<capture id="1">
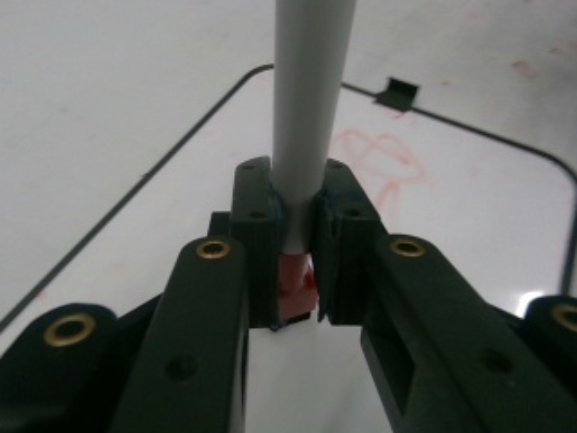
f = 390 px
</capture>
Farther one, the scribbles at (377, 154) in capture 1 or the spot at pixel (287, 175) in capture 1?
The scribbles at (377, 154) in capture 1

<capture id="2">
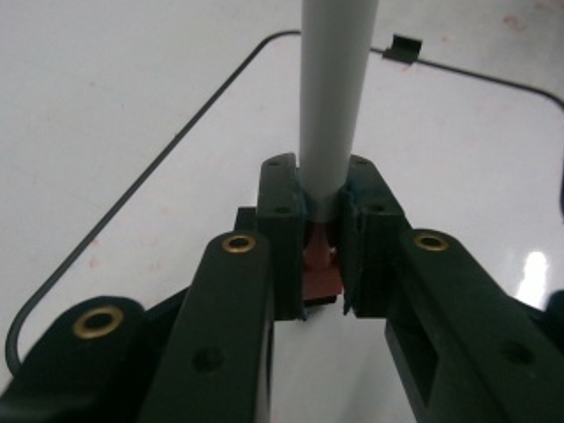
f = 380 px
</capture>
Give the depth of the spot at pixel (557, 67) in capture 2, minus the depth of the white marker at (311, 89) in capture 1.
12.5 centimetres

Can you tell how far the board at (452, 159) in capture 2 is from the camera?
16.1 centimetres

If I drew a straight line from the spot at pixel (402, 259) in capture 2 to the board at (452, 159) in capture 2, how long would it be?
10.8 centimetres

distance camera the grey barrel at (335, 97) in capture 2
7.5 centimetres

